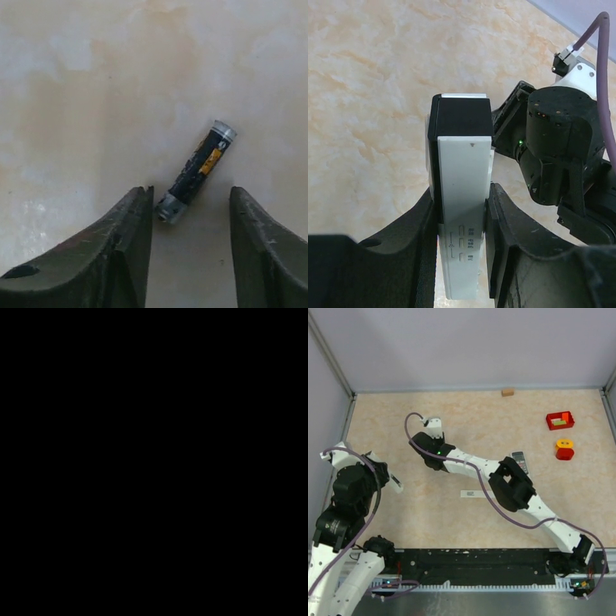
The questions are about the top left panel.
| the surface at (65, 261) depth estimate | 83 millimetres |
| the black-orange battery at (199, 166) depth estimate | 148 millimetres |
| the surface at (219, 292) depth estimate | 148 millimetres |
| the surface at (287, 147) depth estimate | 149 millimetres |
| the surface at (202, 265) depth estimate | 149 millimetres |
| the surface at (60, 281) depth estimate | 67 millimetres |
